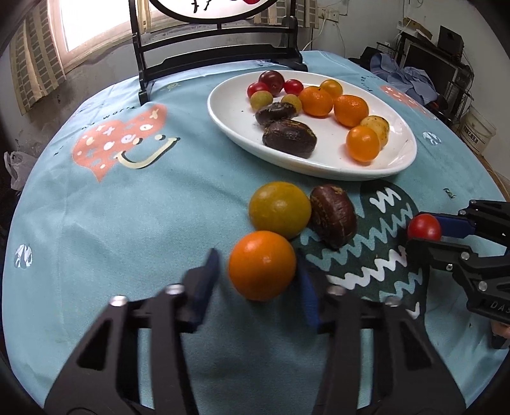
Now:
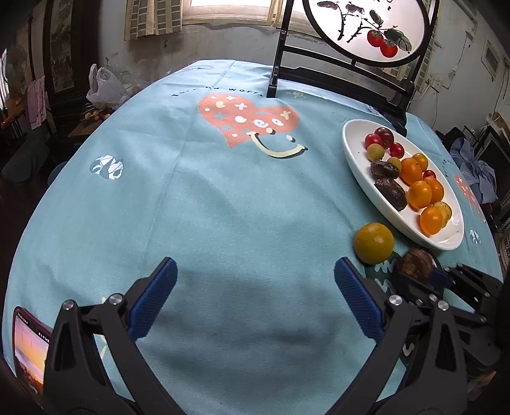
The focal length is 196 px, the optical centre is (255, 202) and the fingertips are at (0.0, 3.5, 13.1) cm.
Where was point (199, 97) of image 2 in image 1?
[73, 144]
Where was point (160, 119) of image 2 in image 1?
[46, 185]
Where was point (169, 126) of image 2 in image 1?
[53, 189]
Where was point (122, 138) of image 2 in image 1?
[25, 222]
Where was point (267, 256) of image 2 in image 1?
[150, 289]
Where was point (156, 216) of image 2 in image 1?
[60, 285]
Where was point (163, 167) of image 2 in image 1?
[54, 234]
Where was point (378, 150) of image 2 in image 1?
[262, 97]
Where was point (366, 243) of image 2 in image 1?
[260, 214]
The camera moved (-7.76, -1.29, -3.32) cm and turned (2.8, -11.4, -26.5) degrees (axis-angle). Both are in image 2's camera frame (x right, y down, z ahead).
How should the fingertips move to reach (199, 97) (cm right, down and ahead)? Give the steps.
In image 1: (73, 144)
Lens distortion: too large to triangulate
Depth ≈ 27.7 cm
Right of the camera ≈ -9.1 cm
Down from the camera ≈ -17.0 cm
Offset = (right, down, depth) - fingertips = (-9.1, -17.0, 27.7) - (0.0, 3.5, 13.1) = (-9.1, -20.5, 14.6) cm
Would the fingertips close on that exact spot? no
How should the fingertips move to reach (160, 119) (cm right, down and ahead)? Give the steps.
In image 1: (46, 185)
Lens distortion: too large to triangulate
Depth ≈ 23.4 cm
Right of the camera ≈ -13.2 cm
Down from the camera ≈ -11.6 cm
Offset = (right, down, depth) - fingertips = (-13.2, -11.6, 23.4) - (0.0, 3.5, 13.1) = (-13.2, -15.1, 10.3) cm
Would the fingertips close on that exact spot? no
